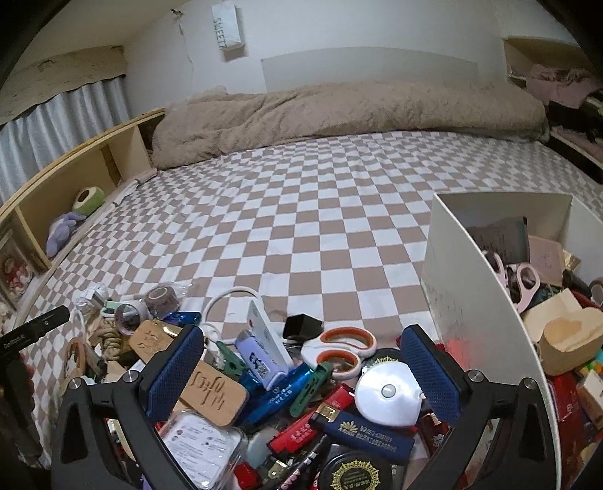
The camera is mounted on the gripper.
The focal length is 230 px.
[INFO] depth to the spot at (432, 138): 64 cm
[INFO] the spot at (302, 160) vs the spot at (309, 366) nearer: the spot at (309, 366)
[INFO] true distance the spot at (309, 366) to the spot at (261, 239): 24 cm
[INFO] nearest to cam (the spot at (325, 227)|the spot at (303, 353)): the spot at (303, 353)
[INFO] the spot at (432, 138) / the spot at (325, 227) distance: 62 cm
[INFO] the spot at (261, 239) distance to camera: 37 cm
